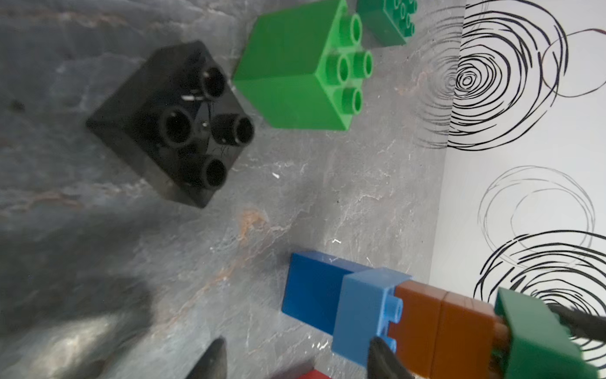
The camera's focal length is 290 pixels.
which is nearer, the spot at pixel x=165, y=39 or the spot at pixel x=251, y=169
The spot at pixel x=165, y=39
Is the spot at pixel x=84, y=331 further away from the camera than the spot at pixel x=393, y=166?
No
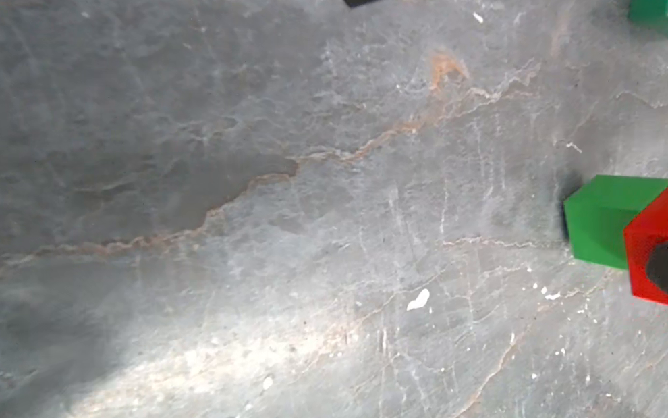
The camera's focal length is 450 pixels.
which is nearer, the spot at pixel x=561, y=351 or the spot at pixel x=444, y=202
The spot at pixel x=444, y=202
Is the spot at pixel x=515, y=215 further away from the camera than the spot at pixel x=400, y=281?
Yes
